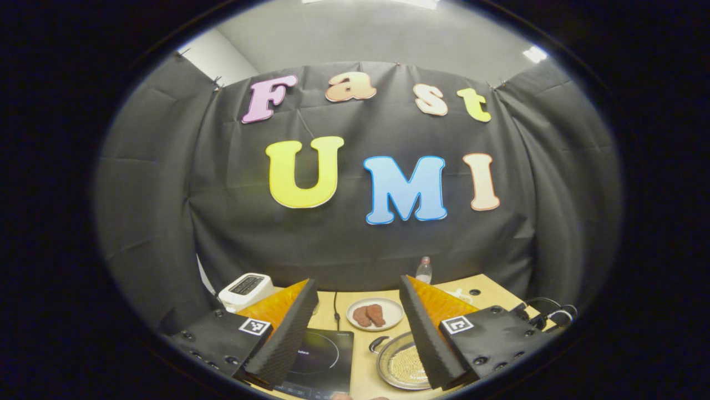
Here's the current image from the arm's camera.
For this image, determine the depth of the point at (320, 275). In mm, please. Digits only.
760
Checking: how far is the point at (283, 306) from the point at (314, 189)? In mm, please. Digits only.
640
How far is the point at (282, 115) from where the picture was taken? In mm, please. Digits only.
679
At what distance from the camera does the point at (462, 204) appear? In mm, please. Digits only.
696
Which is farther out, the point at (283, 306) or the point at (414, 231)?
point at (414, 231)
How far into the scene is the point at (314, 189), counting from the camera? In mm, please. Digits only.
708
